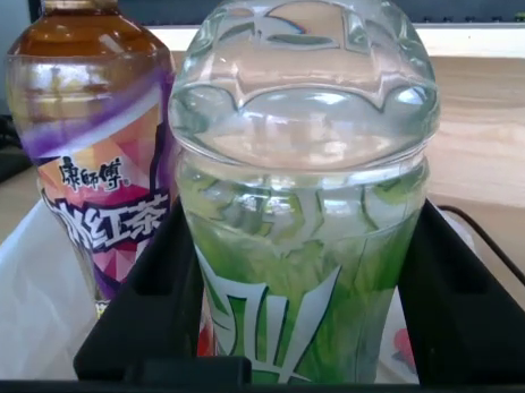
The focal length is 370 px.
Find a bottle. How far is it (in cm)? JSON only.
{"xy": [89, 62], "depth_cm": 12.6}
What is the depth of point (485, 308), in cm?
7.6
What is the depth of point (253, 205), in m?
0.077
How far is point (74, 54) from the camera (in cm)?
12.6
